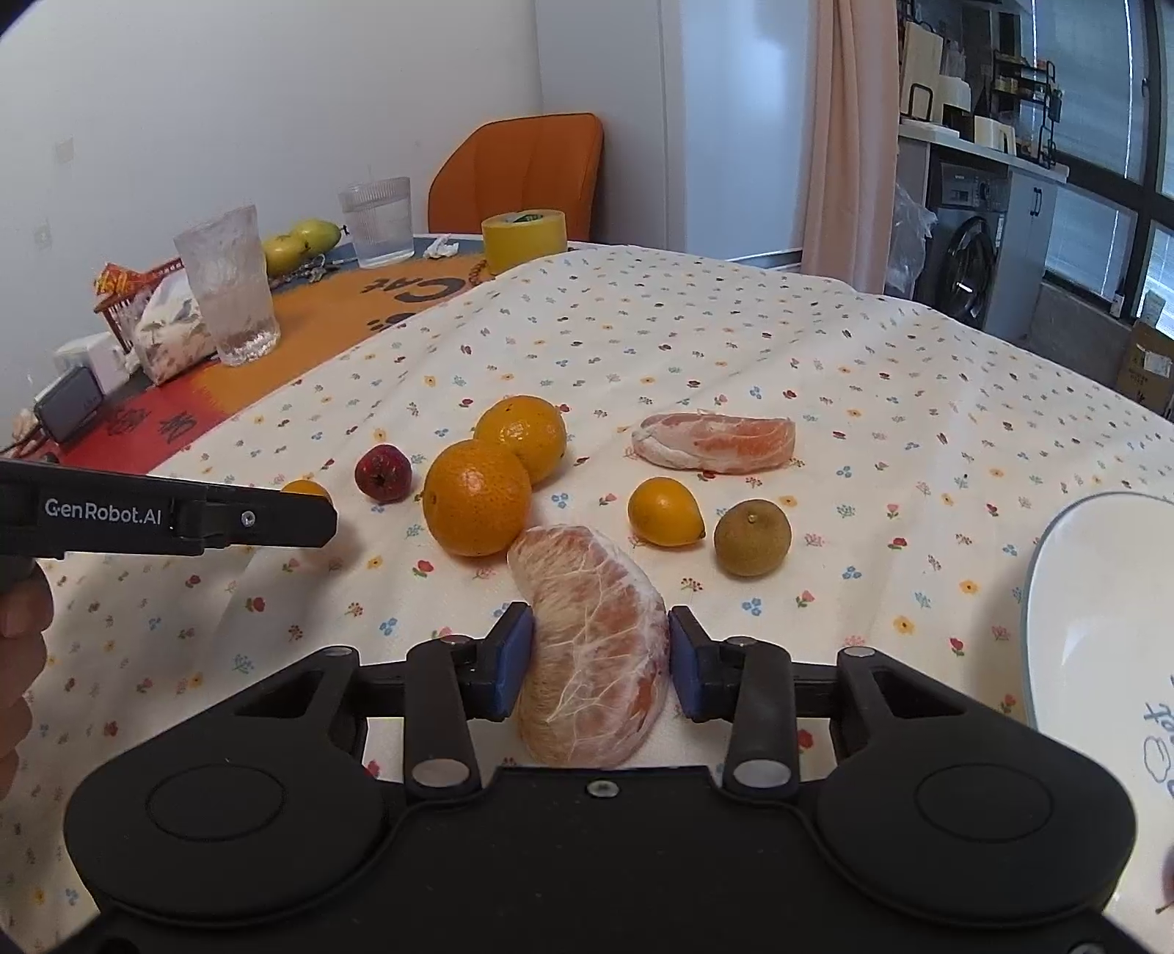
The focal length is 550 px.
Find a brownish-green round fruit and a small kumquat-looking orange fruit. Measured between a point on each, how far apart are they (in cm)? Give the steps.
Brownish-green round fruit: pixel (753, 538), depth ~ 17.7 cm
Small kumquat-looking orange fruit: pixel (665, 512), depth ~ 19.3 cm
Gap in the image plane ~ 2.9 cm
Depth gap = 19.3 - 17.7 = 1.6 cm
Distance = sqrt(gap in the image plane**2 + depth gap**2) = sqrt(2.9**2 + 1.6**2) = 3.3 cm
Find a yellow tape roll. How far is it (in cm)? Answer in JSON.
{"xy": [523, 239], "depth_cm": 45.7}
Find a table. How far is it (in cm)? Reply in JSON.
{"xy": [661, 331], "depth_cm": 35.3}
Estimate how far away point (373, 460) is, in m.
0.219
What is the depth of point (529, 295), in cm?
38.5
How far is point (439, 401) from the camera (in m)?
0.288
